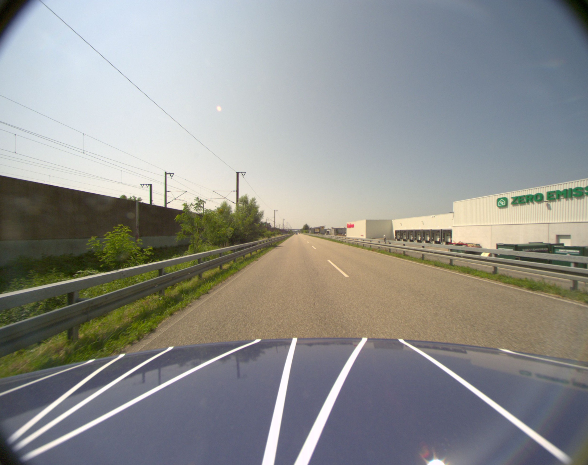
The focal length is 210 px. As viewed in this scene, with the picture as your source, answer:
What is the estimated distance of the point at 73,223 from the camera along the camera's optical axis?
9.30 metres

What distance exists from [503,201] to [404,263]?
27.9 metres

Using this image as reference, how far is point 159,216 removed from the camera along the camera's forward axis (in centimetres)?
1503

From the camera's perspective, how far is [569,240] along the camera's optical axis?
68.2 ft

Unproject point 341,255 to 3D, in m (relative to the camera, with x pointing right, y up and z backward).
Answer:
(3.08, -1.41, -13.82)

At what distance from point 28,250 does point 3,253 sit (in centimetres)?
65

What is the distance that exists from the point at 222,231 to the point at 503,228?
113ft

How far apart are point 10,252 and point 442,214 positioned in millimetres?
72820

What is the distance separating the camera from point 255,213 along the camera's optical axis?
21.7m

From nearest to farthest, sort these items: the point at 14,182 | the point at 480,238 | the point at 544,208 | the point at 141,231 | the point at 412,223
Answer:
the point at 14,182 < the point at 141,231 < the point at 544,208 < the point at 480,238 < the point at 412,223

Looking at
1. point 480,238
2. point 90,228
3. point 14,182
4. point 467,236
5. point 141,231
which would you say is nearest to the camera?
point 14,182

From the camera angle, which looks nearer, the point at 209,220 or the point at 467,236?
the point at 209,220

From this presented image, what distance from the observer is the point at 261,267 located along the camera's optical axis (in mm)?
10297

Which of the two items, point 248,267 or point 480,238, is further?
point 480,238

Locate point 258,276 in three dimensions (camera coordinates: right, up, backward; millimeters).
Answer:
(-1455, -1625, -8122)

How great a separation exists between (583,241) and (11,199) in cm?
3957

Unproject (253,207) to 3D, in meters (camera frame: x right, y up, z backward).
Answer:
(-5.05, 3.34, -25.13)

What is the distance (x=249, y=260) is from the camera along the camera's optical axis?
12.0m

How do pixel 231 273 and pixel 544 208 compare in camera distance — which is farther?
pixel 544 208

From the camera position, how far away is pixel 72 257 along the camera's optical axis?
9.24m

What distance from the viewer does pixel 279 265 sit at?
10.7 metres

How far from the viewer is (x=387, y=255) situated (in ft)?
44.2

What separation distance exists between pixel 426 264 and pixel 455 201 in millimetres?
32956
